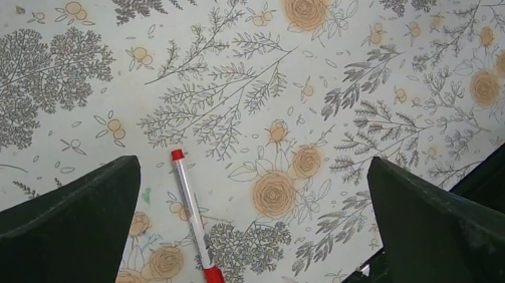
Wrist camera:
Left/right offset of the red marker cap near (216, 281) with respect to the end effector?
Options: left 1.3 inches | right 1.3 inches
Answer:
left 1.3 inches
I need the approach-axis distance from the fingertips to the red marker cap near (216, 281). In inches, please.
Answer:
0.9 inches.
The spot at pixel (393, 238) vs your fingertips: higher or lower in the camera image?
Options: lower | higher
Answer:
lower
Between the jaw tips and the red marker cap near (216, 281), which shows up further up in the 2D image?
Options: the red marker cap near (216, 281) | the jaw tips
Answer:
the jaw tips
